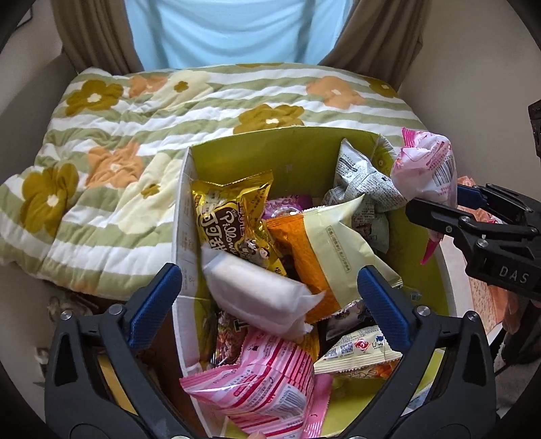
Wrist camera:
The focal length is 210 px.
Q: Does the spot at (358, 87) lie farther from the camera than the spot at (386, 349)? Reply YES or NO.
A: YES
Q: hey which is further back, the spot at (124, 236) or the spot at (241, 188)
A: the spot at (124, 236)
Q: What's the distance to the spot at (128, 293) from the camera position? (in cm)
A: 39.7 centimeters
Q: I need to know which of the spot at (356, 173) and the spot at (118, 69) is farther from the camera.
A: the spot at (118, 69)
Q: Give me the direct distance from the spot at (124, 236) to the spot at (356, 173). (in cm)
A: 53.6 centimeters
